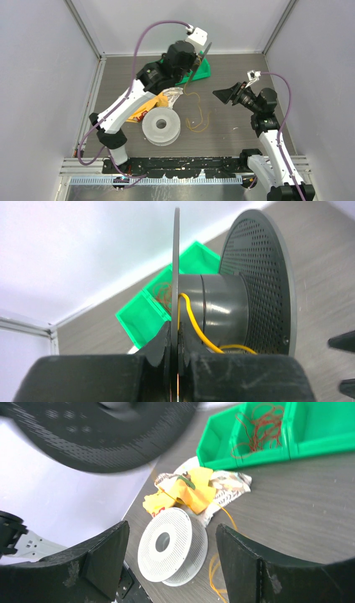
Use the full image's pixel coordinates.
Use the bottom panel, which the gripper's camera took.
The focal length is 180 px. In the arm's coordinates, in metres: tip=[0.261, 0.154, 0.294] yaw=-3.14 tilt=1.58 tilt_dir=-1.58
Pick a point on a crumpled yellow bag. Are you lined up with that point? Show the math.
Crumpled yellow bag: pixel (197, 488)
Where the gripper would land if lowered vertically: (275, 595)
Offset right in the image ≈ -0.106 m
Offset up in the image ≈ 0.304 m
Image right, in the arm's axes = (cos(yaw), sin(yaw)) = (cos(-3.14), sin(-3.14)) = (-1.000, -0.002)
Image up, in the arm's axes = (-sin(yaw), cos(yaw)) = (0.002, -1.000)
Move = offset right × image right + offset up × image up = -0.106 × (-1.000, -0.002) + 0.304 × (0.002, -1.000) = (0.107, -0.304) m
New position = tip + move = (0.261, 0.154) + (0.107, -0.304) = (0.368, -0.150) m
Length of the move = √(0.107² + (-0.304)²) = 0.322 m
Lined up (within 0.02 m)? 0.322 ≥ 0.02, so no
